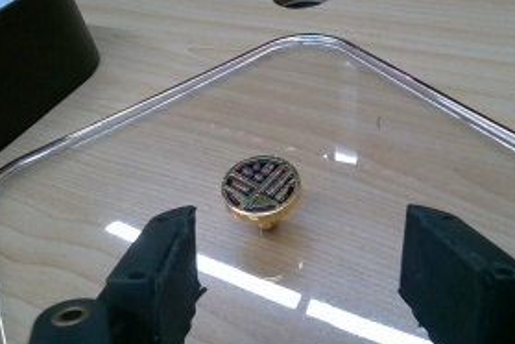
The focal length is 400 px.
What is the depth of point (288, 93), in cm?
24.9
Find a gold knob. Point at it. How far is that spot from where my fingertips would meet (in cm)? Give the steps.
Where the fingertips would meet: pixel (296, 228), depth ≈ 11.2 cm
Gold knob: pixel (261, 185), depth ≈ 16.4 cm
Forward = object depth - fingertip depth = 16.4 - 11.2 = 5.2 cm
Right of the fingertips ≈ -1.0 cm
Down from the fingertips ≈ -1.4 cm
Total distance = √(forward² + right² + down²) = √(5.2² + (-1.0)² + (-1.4)²) = 5.5 cm
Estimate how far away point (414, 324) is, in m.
0.150
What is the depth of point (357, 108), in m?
0.233
